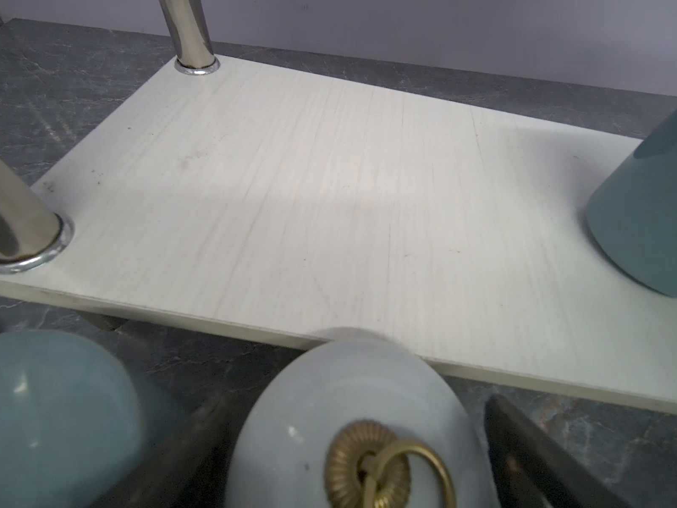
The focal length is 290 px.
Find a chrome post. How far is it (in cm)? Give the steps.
Pixel: (196, 62)
Endpoints: (172, 39), (207, 31)
Size in the image = sqrt((207 - 172)**2 + (39 - 31)**2) = 36 px
True size ~ 2.4 cm
Distance from the camera = focal length * true size / size in the image = 290 * 2.4 / 36 = 19.3 cm
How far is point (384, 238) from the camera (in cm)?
14.4
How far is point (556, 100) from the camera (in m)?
0.41
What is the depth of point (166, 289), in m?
0.12
